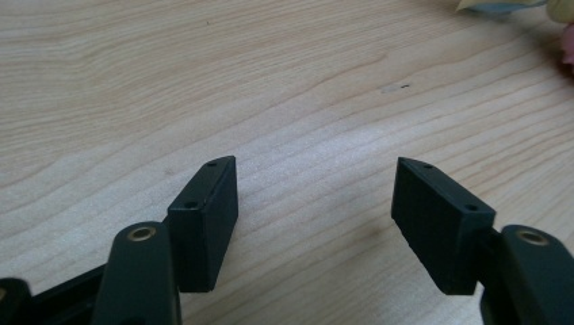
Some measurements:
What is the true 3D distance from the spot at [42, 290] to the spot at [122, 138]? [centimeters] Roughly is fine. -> I'd say 6 centimeters.
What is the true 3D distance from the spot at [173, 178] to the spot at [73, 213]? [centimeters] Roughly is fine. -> I'd say 3 centimeters.
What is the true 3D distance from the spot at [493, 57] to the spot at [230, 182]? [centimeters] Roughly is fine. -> I'd say 17 centimeters.
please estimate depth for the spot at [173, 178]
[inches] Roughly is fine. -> Around 4 inches.
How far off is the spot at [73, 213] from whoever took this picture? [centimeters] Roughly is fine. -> I'd estimate 10 centimeters.
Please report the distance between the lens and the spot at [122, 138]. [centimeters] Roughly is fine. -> I'd estimate 12 centimeters.
